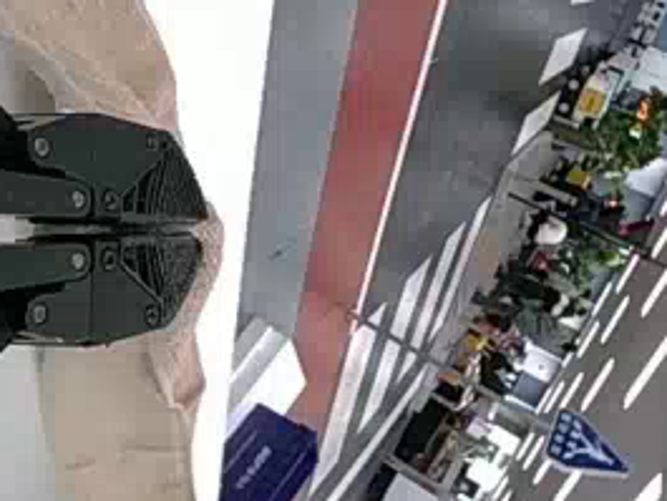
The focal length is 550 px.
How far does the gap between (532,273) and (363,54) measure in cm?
802.4

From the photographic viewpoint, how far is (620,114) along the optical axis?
855.1cm

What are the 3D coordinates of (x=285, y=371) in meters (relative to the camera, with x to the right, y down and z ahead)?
(-0.223, 0.582, 2.695)

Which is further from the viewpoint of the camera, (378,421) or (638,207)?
(638,207)

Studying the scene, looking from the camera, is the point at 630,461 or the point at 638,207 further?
the point at 638,207

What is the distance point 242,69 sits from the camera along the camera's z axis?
0.529 meters

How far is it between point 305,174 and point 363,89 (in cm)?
50.6

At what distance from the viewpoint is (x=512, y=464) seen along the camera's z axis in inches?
366.28

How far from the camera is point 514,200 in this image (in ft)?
24.786

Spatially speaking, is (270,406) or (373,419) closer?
(270,406)

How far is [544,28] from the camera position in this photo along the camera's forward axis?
203.45 inches

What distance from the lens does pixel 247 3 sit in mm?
492

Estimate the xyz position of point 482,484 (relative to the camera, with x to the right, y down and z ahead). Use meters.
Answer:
(2.574, 4.042, 9.322)

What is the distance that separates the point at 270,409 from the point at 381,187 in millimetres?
1470

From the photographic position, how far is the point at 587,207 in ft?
27.935

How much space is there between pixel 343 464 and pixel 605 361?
5.533 meters

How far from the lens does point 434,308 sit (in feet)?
21.052

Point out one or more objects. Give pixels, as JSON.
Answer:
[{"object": "towel", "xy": [91, 26]}]
